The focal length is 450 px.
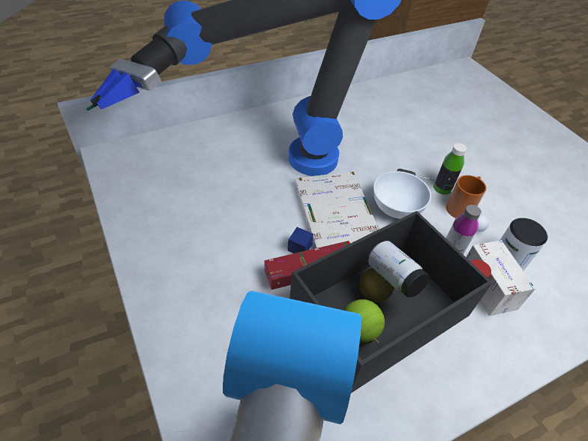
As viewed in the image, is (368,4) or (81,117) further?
(81,117)

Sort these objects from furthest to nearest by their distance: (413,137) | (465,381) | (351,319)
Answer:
1. (413,137)
2. (465,381)
3. (351,319)

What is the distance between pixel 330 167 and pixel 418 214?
0.982 ft

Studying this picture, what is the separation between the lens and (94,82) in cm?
243.1

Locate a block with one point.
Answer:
(300,241)

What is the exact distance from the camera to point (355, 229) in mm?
1004

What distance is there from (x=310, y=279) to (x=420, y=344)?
0.234 m

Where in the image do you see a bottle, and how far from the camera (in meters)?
(450,169), 1.063 meters

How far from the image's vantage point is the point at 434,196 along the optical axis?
111.7 cm

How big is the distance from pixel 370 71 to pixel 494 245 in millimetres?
750

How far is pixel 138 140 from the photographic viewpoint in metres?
1.190

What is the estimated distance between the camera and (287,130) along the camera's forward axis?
1.254m

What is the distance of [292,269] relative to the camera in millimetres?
901

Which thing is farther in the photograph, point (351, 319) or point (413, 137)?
point (413, 137)

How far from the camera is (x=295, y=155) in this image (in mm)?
1134

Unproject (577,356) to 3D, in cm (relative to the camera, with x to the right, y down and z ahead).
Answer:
(53.8, 25.8, 85.3)

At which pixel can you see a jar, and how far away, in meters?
[398, 268], 0.803 meters

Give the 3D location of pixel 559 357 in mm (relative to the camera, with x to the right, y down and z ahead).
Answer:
(501, 258, 850)

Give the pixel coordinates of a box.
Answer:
(503, 278)

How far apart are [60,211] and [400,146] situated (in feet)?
4.518

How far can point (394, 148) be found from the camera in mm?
1231
